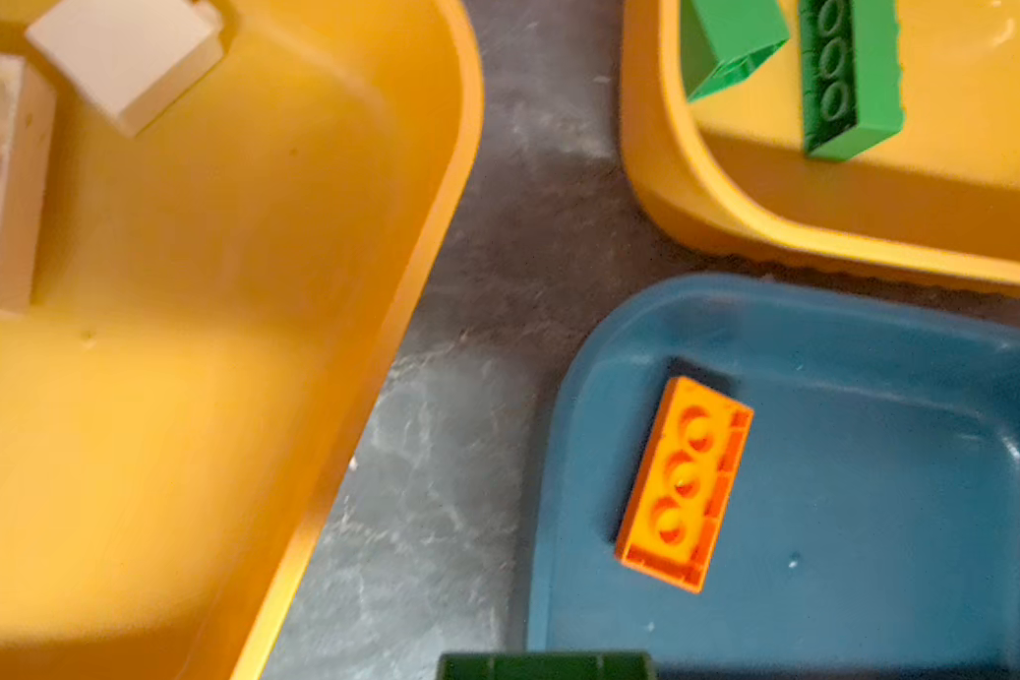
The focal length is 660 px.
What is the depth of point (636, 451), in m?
0.24
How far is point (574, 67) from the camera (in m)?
0.25
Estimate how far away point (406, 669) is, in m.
0.22
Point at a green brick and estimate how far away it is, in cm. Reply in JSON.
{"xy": [851, 109], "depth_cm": 24.7}
